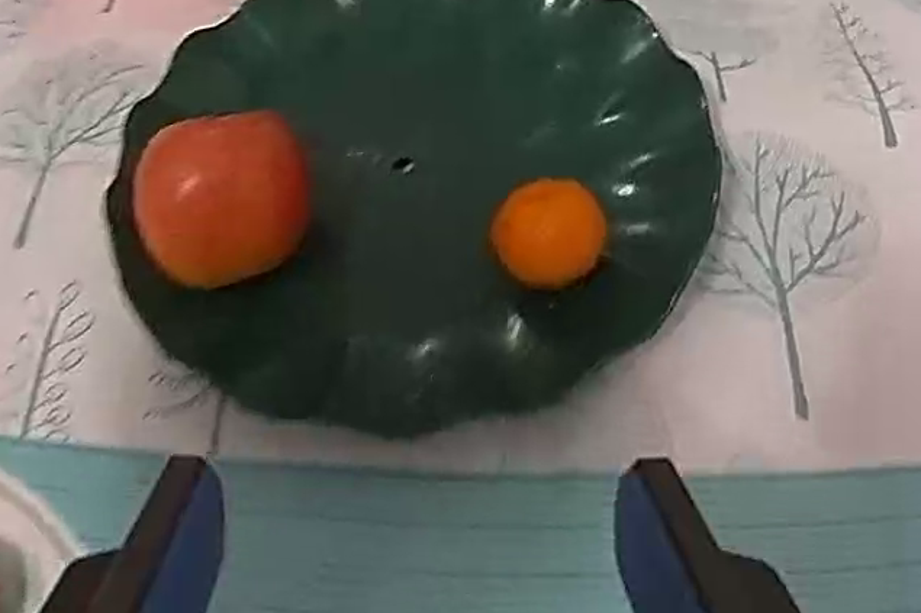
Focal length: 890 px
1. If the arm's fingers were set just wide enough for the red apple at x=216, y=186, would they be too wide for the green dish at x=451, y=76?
no
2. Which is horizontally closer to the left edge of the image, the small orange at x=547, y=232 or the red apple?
the red apple
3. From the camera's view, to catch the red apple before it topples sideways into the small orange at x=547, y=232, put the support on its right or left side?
right
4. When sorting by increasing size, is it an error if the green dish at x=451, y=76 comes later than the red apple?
no
